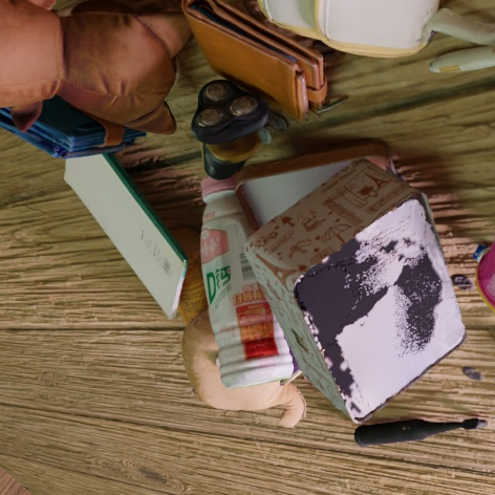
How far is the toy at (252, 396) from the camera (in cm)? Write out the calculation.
Edges: (182, 333), (295, 426)
Actual size across the line of sight ≈ 16.6 cm
Size in the image = √((295 − 182)² + (426 − 333)²) = 146 px
Focal length ≈ 960 px
Distance from the camera = focal length × actual size / size in the image = 960 × 16.6 / 146 = 109.2 cm
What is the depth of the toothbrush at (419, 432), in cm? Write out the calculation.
Edges: (354, 437), (486, 422)
Actual size across the line of sight ≈ 15.0 cm
Size in the image = √((486 − 354)² + (437 − 422)²) = 133 px
Distance from the camera = focal length × actual size / size in the image = 960 × 15.0 / 133 = 108.3 cm
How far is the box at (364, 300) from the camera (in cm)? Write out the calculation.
Edges: (261, 165), (379, 409)
Actual size across the line of sight ≈ 22.7 cm
Size in the image = √((379 − 261)² + (409 − 165)²) = 271 px
Distance from the camera = focal length × actual size / size in the image = 960 × 22.7 / 271 = 80.4 cm
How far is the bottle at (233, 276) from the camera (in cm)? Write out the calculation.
Edges: (204, 177), (274, 383)
Actual size across the line of sight ≈ 20.0 cm
Size in the image = √((274 − 204)² + (383 − 177)²) = 218 px
Distance from the camera = focal length × actual size / size in the image = 960 × 20.0 / 218 = 88.1 cm
